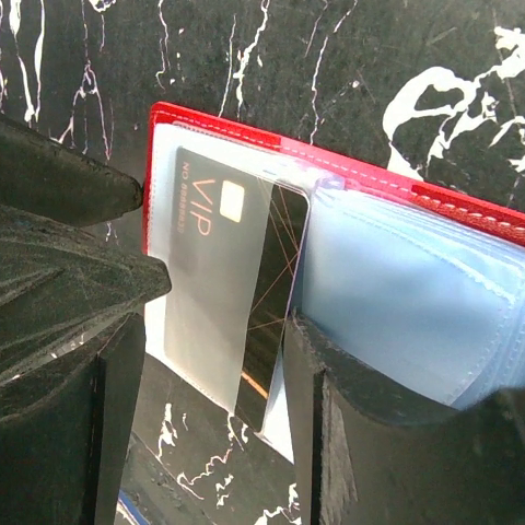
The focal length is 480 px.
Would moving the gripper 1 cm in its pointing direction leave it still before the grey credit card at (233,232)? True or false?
true
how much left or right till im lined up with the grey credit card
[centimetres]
0.7 cm to the right
